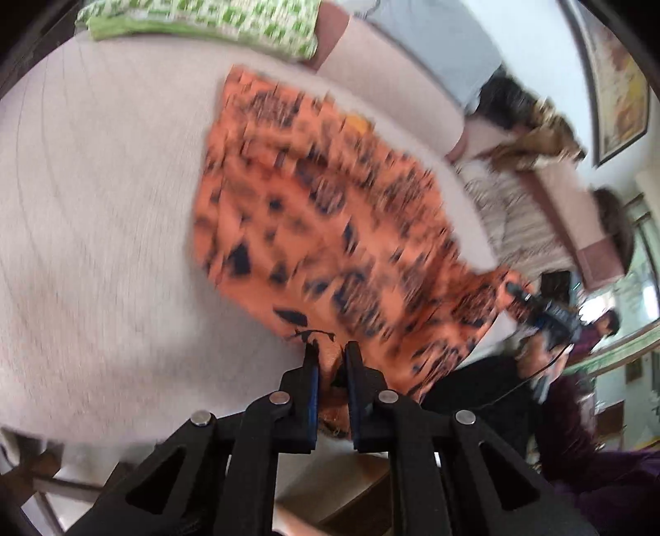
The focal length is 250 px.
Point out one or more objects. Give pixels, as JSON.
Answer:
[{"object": "pale beige cushion", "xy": [102, 247]}]

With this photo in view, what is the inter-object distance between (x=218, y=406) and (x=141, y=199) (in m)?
0.16

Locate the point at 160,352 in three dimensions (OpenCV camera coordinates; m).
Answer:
(-0.108, 0.045, 0.135)

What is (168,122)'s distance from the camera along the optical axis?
17.7 centimetres

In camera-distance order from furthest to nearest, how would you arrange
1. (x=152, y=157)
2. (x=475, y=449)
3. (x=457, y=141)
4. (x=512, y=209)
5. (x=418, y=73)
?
(x=457, y=141)
(x=512, y=209)
(x=418, y=73)
(x=152, y=157)
(x=475, y=449)

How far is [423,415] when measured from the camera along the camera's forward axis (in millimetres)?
66

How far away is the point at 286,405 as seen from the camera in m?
0.07

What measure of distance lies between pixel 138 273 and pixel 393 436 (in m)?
0.18

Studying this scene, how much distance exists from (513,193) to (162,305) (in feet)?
3.56

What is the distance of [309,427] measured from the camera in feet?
0.23

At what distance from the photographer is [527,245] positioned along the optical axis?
2.233ft

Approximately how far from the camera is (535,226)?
0.68m

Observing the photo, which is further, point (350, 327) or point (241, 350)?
point (350, 327)

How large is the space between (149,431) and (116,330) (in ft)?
0.22

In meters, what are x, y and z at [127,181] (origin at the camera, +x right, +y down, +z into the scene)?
(-0.163, -0.082, 0.146)

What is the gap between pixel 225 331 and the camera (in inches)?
6.53

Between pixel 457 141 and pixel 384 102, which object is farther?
pixel 457 141

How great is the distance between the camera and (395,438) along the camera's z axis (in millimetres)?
61
